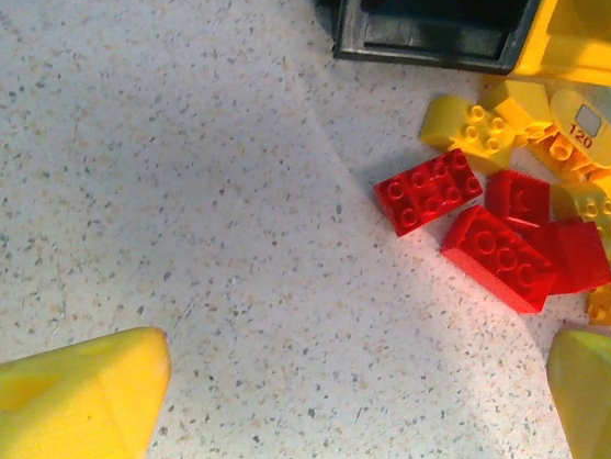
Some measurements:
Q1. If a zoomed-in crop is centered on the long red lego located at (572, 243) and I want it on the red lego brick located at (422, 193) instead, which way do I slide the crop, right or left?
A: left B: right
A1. A

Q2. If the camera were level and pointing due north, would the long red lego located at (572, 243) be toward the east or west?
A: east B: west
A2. A

